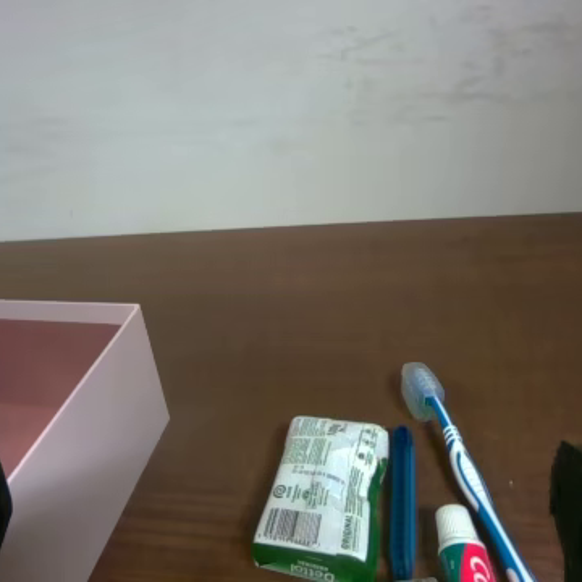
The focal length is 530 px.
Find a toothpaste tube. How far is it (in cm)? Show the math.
Pixel: (463, 550)
Edges: (438, 553), (479, 540)
Span in pixels = sqrt((479 - 438)^2 + (553 - 540)^2) = 43 px
Real span: about 1.9 cm
Depth = focal length * real span / span in pixels = 530 * 1.9 / 43 = 23.4 cm
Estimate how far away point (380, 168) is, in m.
0.582
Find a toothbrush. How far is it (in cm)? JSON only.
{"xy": [422, 390], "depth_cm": 32.5}
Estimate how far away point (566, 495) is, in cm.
8.3
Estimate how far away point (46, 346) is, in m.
0.347
